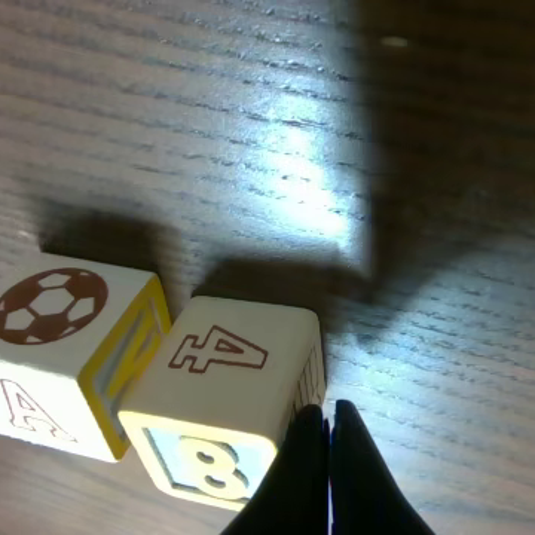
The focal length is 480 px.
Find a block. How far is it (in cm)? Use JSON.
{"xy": [45, 351], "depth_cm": 8.7}
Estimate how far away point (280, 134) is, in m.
0.078
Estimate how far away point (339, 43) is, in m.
0.067
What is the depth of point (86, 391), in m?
0.086
